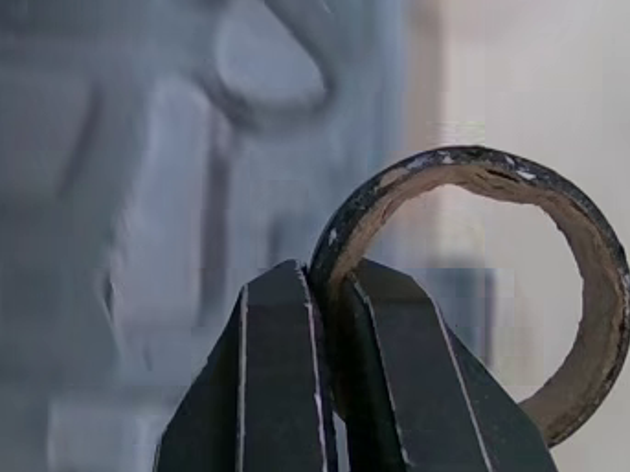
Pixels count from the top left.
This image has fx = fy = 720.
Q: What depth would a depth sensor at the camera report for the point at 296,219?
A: 0.164 m
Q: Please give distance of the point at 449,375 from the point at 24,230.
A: 0.119 m
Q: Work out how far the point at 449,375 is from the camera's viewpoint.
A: 0.070 m
